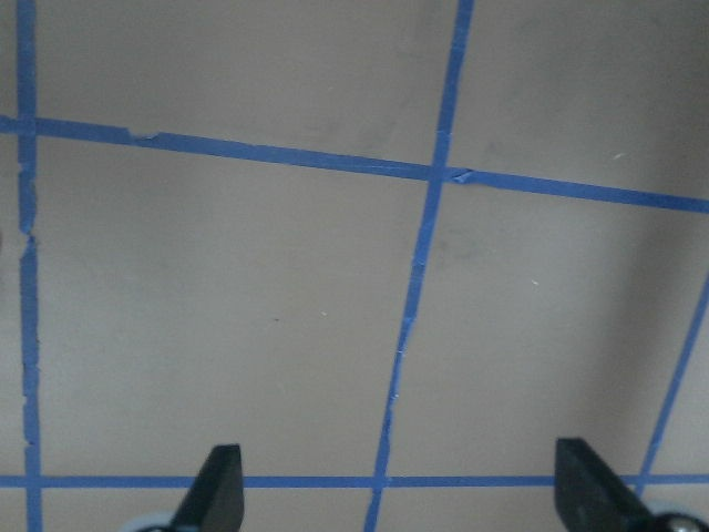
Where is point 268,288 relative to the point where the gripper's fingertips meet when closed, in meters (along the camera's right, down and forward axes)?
(-0.069, -0.044, 0.176)

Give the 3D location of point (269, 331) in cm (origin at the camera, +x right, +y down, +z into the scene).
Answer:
(-5.8, 4.3, 34.5)

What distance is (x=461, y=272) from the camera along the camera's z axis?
35.7 centimetres

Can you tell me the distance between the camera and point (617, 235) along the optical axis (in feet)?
1.21

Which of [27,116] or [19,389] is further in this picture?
[19,389]

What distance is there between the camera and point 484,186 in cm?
34.2

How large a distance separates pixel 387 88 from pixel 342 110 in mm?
30

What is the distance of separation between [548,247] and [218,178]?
229 mm

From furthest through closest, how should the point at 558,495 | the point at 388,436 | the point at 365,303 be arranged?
the point at 388,436, the point at 365,303, the point at 558,495

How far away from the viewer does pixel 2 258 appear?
30.3 cm

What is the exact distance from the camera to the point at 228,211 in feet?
1.04

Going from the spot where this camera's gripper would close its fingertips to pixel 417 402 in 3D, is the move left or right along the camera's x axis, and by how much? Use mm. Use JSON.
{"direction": "right", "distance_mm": 33}

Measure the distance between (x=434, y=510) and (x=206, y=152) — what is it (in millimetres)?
322

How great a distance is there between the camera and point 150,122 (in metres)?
0.30

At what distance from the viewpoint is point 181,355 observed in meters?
0.34

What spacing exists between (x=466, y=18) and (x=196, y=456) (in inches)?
13.35

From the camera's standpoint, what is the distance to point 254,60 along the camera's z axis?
0.30 metres

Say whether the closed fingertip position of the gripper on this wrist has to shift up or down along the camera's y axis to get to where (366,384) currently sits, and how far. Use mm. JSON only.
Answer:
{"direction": "down", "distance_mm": 26}

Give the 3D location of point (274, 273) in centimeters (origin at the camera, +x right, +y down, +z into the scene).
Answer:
(-5.3, 0.3, 33.4)

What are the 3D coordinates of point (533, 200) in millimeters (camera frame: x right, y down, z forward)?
(121, -46, 351)

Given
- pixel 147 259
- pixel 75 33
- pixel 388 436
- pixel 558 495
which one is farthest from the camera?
pixel 388 436

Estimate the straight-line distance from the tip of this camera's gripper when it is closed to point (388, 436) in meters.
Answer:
0.23

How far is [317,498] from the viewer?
0.39 meters

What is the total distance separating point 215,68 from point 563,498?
272mm

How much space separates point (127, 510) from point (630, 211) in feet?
1.37

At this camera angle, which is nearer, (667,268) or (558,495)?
(558,495)
